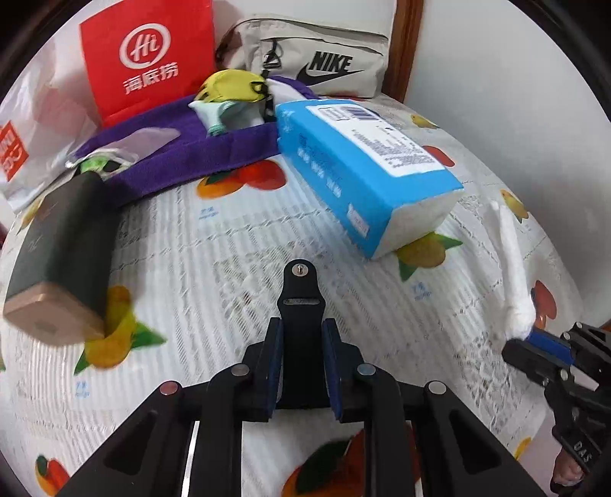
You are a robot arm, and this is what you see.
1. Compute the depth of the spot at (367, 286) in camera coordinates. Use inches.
approximately 5.9 in
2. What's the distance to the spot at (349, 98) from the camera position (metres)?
approximately 0.381 m
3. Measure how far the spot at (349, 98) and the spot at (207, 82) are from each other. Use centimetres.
approximately 32.9 cm
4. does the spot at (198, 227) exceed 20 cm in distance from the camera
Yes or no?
no
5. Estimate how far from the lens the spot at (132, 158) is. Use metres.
approximately 0.184 m
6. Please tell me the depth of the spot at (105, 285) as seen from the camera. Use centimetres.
approximately 12.8 cm
